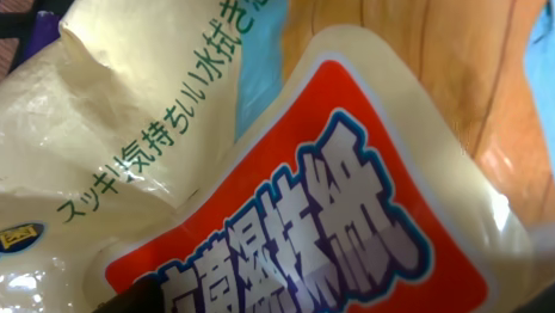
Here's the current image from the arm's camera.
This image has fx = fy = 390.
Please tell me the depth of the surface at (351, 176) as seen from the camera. ~2.3 inches
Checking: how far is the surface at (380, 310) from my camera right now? ~2.2 inches
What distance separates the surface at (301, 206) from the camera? ~2.5 inches
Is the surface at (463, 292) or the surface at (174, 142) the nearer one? the surface at (463, 292)
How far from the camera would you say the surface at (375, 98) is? ~2.2 inches
